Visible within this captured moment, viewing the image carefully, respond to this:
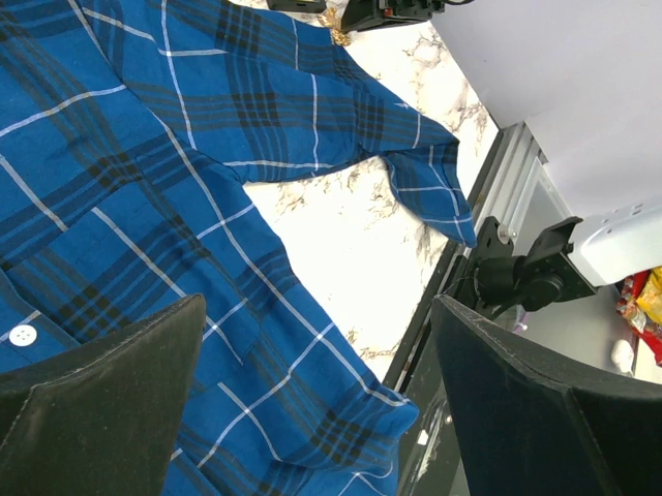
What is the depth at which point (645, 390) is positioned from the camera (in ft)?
0.198

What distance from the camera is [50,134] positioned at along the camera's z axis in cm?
25.6

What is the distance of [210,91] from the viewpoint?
337mm

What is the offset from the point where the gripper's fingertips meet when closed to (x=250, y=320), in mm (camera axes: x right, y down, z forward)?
(-55, 32, 152)

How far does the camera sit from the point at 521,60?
59.1 centimetres

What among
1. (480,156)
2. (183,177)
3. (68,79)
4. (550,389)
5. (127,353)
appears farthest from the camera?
(480,156)

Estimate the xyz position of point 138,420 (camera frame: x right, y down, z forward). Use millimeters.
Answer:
(-49, 41, 99)

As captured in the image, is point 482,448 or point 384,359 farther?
point 384,359

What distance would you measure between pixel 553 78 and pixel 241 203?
0.525 metres

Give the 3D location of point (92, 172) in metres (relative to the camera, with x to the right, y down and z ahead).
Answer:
(-0.166, -0.056, 0.276)

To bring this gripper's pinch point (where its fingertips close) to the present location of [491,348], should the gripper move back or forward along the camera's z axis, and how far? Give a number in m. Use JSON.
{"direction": "back", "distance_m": 0.055}

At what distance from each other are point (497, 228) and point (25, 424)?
0.595 m

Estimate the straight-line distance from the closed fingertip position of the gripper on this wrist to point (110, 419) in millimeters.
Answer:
77

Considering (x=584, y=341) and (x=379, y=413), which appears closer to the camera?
(x=379, y=413)

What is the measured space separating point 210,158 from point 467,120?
1.344 feet

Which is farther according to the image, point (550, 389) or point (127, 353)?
point (127, 353)

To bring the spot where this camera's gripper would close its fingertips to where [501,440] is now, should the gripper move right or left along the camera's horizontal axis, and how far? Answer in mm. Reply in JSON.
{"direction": "right", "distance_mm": 44}

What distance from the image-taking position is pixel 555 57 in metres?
0.567

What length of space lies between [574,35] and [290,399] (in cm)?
58.6

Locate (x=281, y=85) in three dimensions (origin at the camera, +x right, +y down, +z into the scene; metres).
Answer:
(-0.047, -0.152, 0.365)

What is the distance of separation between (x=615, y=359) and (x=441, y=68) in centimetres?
65.5

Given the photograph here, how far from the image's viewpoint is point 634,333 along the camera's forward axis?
0.855 metres

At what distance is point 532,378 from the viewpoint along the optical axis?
7.5 cm

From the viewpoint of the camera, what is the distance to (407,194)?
455 mm

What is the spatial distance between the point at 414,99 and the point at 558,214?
0.387 m

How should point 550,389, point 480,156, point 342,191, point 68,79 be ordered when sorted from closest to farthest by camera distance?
point 550,389 → point 68,79 → point 342,191 → point 480,156

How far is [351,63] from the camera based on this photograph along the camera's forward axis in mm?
445
